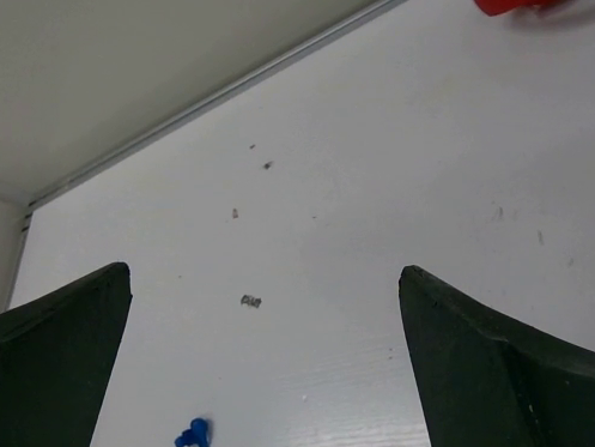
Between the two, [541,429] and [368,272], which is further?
[368,272]

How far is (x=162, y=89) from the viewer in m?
0.708

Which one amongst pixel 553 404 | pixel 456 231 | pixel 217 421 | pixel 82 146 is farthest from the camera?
pixel 82 146

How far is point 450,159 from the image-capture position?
43.6 cm

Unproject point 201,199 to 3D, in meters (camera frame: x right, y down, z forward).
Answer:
(-0.127, -0.032, 0.620)

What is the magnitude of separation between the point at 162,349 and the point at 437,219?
34.9 centimetres

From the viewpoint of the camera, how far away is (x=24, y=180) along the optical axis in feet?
2.984

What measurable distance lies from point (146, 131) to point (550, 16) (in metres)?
0.603

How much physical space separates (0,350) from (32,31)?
0.660 m

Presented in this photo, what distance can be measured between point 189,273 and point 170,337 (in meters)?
0.079

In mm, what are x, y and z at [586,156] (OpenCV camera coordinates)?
(225, -52, 371)

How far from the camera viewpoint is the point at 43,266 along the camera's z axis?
79.9 cm

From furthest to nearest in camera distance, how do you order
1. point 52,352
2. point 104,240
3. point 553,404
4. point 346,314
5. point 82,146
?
point 82,146
point 104,240
point 346,314
point 52,352
point 553,404

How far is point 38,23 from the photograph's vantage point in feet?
1.934

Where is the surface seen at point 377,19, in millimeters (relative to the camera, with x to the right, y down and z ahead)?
(96, -245, 563)

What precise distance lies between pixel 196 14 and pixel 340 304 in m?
0.412

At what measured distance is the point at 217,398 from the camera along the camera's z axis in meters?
0.482

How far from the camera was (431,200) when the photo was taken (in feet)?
1.414

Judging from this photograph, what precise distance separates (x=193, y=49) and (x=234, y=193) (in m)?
0.222

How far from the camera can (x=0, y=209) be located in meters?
0.931

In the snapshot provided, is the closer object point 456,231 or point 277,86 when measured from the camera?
point 456,231

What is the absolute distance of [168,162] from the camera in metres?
0.700

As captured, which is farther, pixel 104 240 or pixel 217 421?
pixel 104 240
